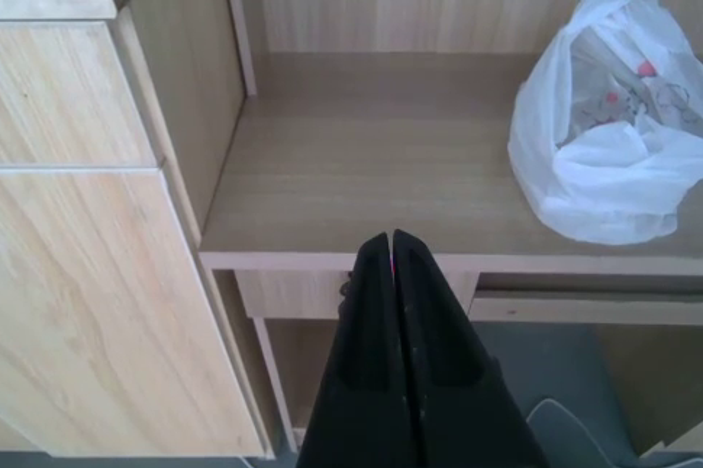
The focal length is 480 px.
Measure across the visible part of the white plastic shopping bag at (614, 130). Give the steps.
True size ≈ 23.6 cm
Edges: (550, 43), (678, 215)
Size in pixels = √((678 - 550)² + (215 - 43)²) = 214 px
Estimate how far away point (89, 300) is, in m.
0.544
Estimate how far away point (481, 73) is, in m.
0.727
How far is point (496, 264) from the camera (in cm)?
49.7
